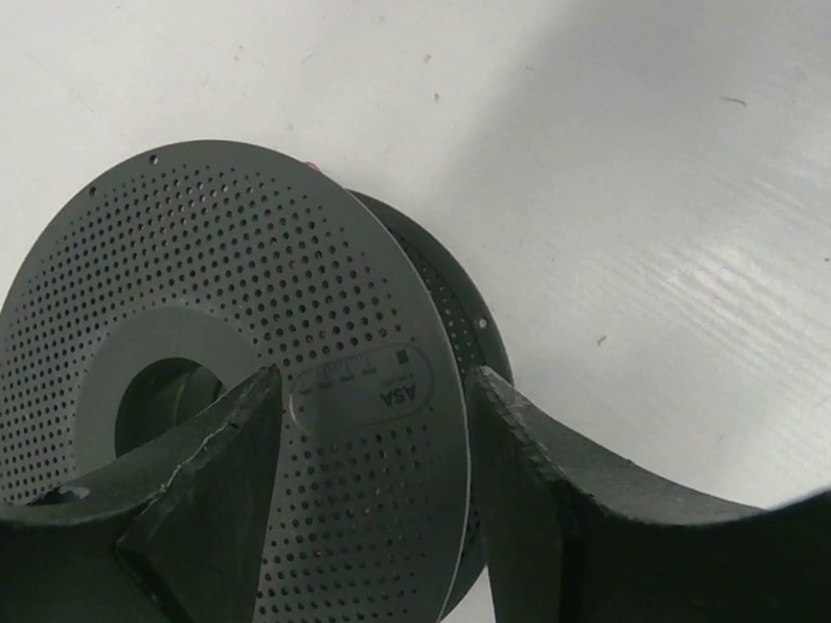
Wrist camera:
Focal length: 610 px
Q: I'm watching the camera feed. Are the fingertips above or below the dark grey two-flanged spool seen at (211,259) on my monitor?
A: below
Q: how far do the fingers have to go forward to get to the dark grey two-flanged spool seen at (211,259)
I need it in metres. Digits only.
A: 0.056
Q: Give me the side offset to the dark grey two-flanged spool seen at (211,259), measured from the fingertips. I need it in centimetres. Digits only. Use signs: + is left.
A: +5.2
